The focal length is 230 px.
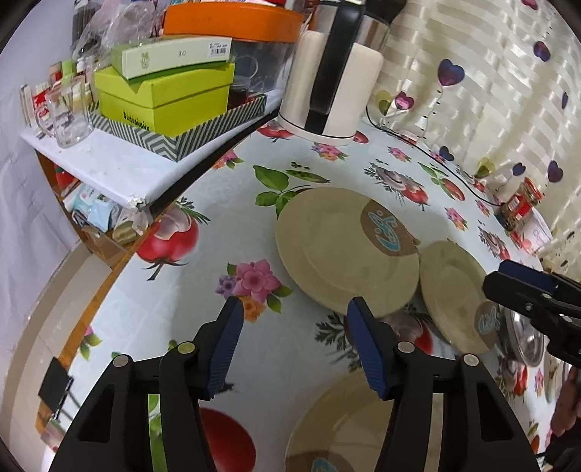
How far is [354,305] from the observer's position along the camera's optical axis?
4.12 inches

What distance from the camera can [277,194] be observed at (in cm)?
25.6

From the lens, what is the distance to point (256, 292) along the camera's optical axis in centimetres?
18.2

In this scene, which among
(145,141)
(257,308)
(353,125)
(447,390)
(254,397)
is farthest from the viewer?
(353,125)

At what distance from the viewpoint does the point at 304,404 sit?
0.441ft

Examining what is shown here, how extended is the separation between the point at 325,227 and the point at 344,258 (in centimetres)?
3.7

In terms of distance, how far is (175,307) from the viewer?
6.24 inches

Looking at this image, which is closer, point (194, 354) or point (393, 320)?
point (194, 354)

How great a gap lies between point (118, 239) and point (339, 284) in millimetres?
493

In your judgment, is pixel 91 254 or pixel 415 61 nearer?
pixel 415 61

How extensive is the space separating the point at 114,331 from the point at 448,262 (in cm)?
34.8

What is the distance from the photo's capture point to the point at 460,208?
35.5 cm

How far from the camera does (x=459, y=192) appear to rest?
400 millimetres

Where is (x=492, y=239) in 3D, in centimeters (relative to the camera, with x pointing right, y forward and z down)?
(39.4, 32.9, 0.3)

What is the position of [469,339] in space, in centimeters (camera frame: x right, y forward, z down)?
(18.7, 17.4, 10.6)

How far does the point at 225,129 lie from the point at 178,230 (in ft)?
0.648

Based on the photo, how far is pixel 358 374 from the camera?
0.465 feet

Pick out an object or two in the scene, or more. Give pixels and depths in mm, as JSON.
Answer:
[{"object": "pale green box", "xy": [177, 58], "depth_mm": 200}]
